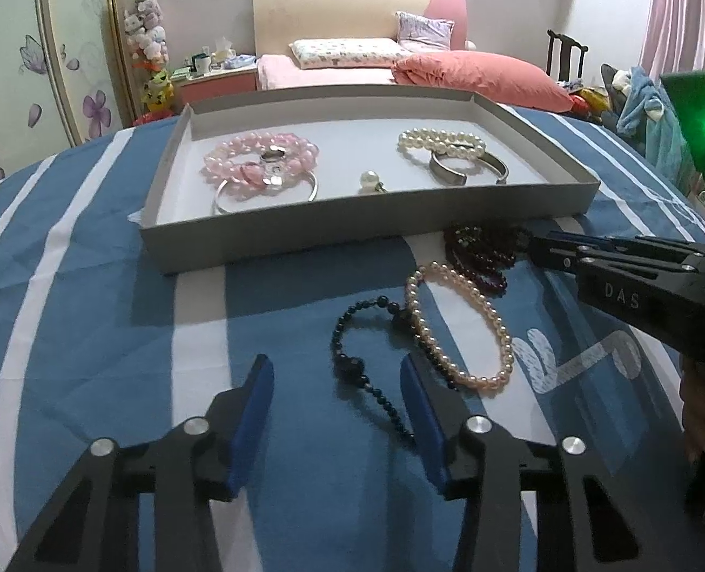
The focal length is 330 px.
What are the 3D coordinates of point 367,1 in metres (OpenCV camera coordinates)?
(0.117, -1.801, 1.531)

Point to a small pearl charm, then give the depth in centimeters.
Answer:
(369, 179), 21.2 centimeters

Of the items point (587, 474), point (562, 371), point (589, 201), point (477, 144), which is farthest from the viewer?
point (477, 144)

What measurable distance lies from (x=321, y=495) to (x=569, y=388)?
126mm

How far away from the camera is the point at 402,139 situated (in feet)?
0.861

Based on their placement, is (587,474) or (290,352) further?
(290,352)

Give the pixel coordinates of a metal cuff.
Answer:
(469, 168)

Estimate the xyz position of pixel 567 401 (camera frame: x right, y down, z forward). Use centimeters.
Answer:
(10.5, 5.6, 13.0)

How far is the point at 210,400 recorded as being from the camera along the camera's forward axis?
12.3 cm

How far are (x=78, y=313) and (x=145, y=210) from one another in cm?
7.4

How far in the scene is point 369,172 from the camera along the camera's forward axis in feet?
0.697

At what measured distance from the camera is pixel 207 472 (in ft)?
0.201

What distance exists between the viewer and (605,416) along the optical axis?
0.123m

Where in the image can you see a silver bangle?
(232, 200)

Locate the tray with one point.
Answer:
[286, 238]

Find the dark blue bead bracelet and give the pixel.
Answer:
[346, 361]

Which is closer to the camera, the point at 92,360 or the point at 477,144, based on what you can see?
the point at 92,360

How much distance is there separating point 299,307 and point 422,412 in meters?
0.085

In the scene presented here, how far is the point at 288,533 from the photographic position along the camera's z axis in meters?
0.092

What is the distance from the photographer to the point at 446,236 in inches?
7.50

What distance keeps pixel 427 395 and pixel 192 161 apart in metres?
0.257

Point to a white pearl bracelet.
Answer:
(440, 141)

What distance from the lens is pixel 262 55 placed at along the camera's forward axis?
1650 millimetres
